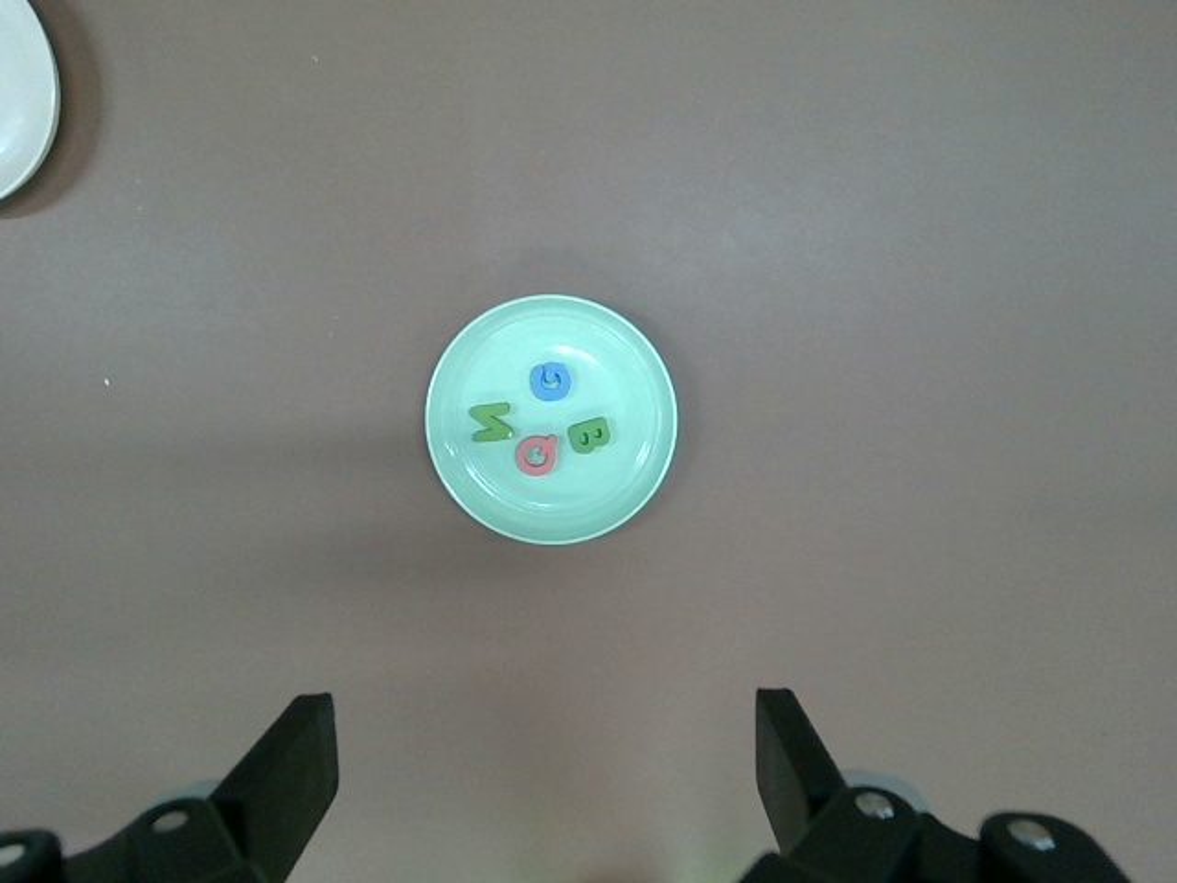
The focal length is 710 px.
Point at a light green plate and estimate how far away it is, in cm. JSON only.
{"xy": [548, 405], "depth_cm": 58.2}
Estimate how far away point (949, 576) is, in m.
0.605
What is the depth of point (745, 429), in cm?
58.7
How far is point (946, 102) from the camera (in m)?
0.540
